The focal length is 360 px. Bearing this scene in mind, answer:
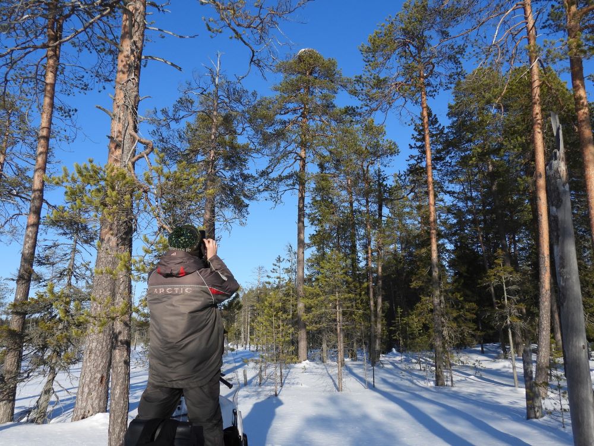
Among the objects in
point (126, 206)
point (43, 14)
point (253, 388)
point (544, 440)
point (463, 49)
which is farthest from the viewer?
point (253, 388)

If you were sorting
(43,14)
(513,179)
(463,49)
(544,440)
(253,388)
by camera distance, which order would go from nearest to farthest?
1. (43,14)
2. (544,440)
3. (463,49)
4. (253,388)
5. (513,179)

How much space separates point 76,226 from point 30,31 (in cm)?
550

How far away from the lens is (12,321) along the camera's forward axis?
9.11m

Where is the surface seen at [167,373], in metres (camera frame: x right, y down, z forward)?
(-0.87, 1.01, 2.45)

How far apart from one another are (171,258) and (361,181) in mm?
22249

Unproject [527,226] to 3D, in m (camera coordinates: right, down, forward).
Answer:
(14.32, 0.20, 22.70)

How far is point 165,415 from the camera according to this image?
2496 mm

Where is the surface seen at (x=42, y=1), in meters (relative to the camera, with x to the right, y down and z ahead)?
(-3.25, -2.83, 4.66)

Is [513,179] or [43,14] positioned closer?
[43,14]

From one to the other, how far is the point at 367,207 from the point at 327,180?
6093mm

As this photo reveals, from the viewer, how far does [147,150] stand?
4617 mm

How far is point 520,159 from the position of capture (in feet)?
58.5

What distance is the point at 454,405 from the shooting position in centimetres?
1183

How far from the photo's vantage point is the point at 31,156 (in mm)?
11664

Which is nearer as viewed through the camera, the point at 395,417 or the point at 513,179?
the point at 395,417

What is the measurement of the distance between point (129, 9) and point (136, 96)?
3.79 feet

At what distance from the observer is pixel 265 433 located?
8.10 m

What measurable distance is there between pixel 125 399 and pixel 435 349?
514 inches

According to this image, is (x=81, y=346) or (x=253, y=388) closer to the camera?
(x=81, y=346)

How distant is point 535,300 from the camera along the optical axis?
68.3 feet

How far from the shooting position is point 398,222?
23.7m

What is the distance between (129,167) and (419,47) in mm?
13523
